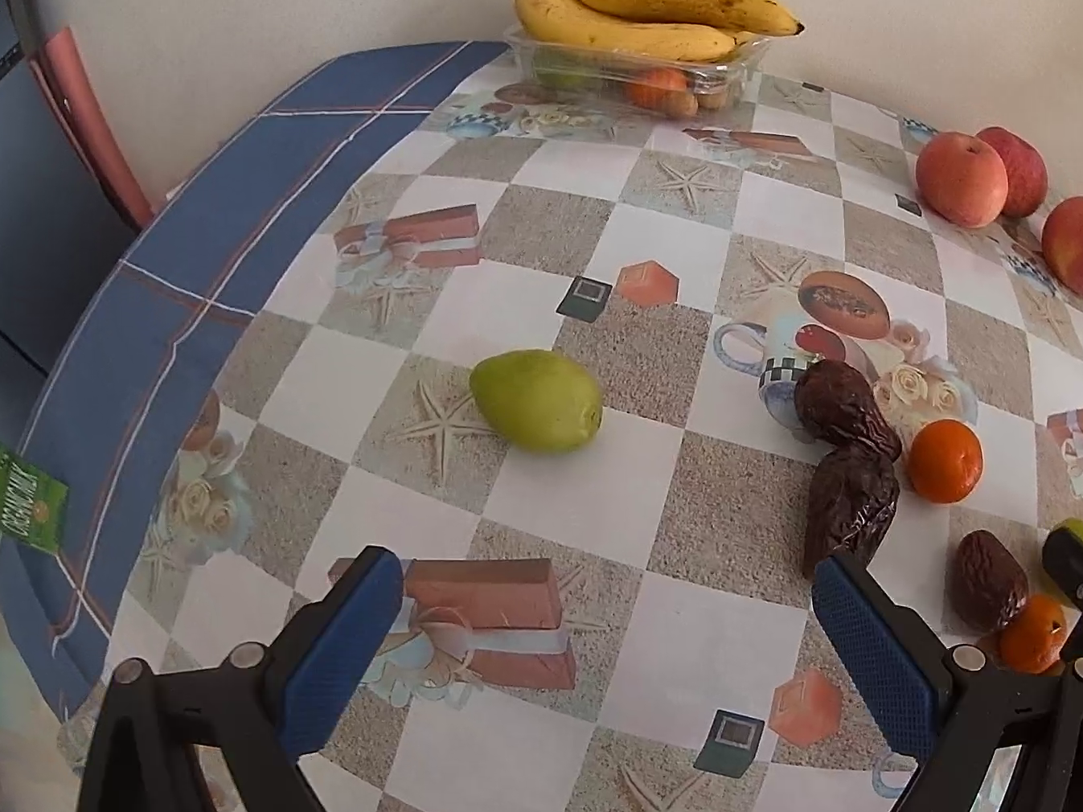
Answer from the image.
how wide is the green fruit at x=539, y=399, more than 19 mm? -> yep
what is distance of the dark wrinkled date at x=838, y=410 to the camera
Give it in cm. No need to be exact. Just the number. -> 17
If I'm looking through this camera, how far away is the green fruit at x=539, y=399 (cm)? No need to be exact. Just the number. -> 17
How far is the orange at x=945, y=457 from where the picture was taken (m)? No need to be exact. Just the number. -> 0.16
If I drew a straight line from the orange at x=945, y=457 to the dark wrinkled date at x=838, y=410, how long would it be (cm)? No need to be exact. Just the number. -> 5
